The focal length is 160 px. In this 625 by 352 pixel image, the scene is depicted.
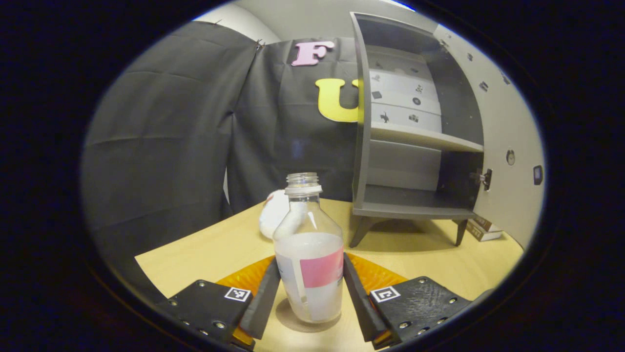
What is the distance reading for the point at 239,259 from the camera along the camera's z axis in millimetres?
307

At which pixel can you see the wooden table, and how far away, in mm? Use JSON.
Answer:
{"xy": [205, 254], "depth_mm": 288}

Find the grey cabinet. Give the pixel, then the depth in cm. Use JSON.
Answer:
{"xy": [391, 200], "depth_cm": 40.6}

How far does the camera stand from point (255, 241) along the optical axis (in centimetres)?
40.0

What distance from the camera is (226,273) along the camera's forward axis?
0.805 ft

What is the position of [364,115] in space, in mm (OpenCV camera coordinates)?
(114, -154, 302)

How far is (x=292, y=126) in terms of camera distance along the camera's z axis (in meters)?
0.853

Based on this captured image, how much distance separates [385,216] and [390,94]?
58.6cm

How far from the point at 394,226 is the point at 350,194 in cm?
34.5

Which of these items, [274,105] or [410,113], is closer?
[410,113]

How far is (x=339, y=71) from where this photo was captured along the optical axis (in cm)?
74.7

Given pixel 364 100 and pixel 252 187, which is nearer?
pixel 364 100

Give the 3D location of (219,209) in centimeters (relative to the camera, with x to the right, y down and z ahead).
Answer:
(-59.2, 23.0, 85.0)

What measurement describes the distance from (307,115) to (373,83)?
0.424 metres

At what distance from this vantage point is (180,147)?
58.1cm

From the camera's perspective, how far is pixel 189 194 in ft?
2.141

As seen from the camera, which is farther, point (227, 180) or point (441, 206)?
point (227, 180)

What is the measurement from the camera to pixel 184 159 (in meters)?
0.615

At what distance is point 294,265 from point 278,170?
0.859 m
